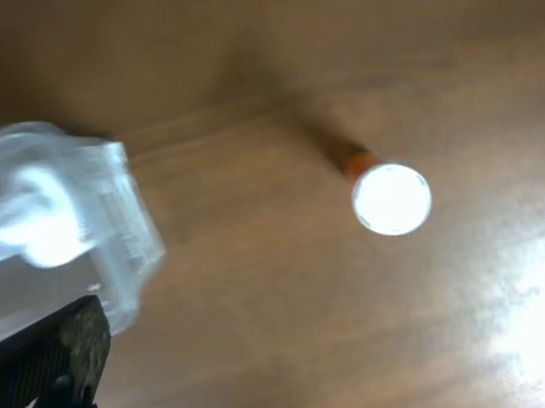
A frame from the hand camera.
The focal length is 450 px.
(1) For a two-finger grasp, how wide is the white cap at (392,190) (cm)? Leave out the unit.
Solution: 3.7
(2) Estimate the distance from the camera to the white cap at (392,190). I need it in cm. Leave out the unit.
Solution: 21.6
